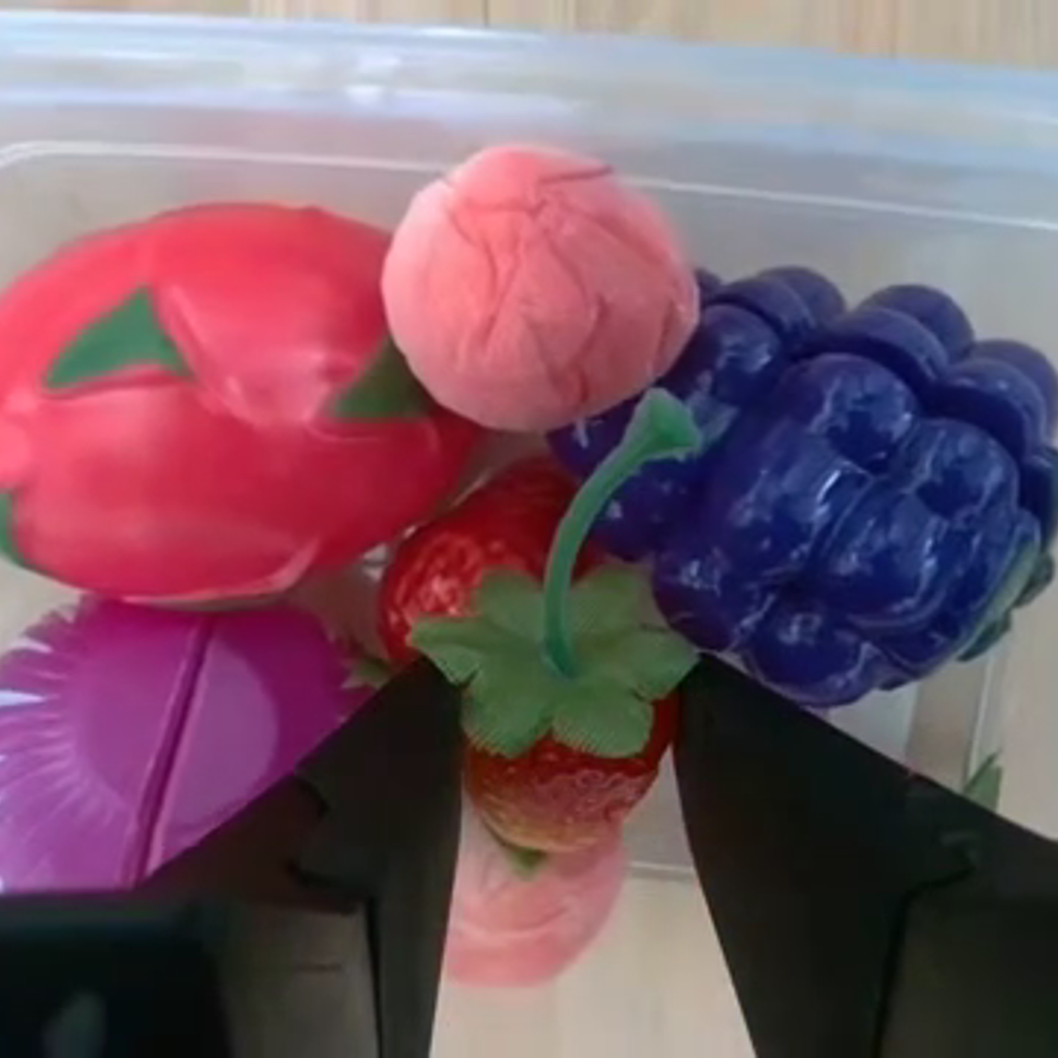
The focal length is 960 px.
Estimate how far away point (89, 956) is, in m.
0.03
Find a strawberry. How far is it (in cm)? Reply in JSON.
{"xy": [562, 659], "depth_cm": 9.9}
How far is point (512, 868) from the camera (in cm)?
11.3
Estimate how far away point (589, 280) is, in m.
0.09
